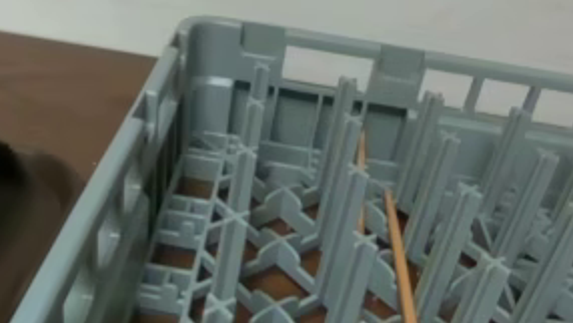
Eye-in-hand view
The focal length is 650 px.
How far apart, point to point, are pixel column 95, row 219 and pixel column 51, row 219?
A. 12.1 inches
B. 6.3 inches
B.
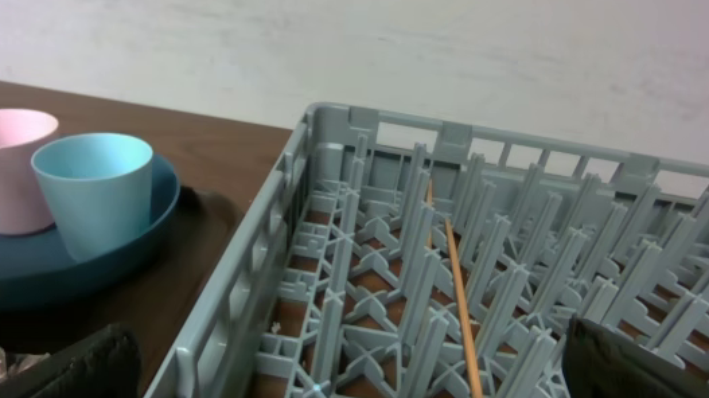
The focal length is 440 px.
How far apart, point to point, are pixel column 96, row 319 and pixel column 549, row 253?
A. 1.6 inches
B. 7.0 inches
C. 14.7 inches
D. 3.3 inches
C.
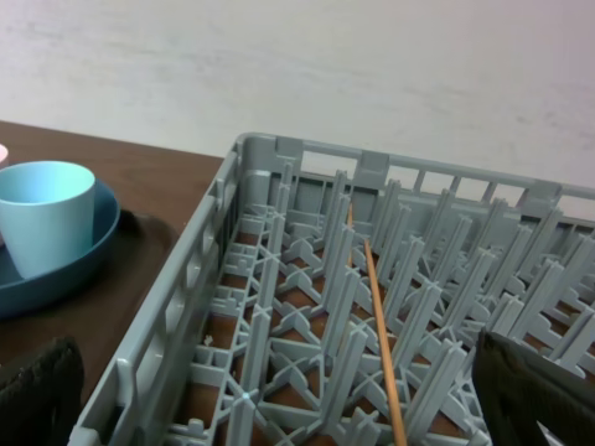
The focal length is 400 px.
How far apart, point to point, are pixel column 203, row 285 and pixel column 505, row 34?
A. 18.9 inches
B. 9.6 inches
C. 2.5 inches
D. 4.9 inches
A.
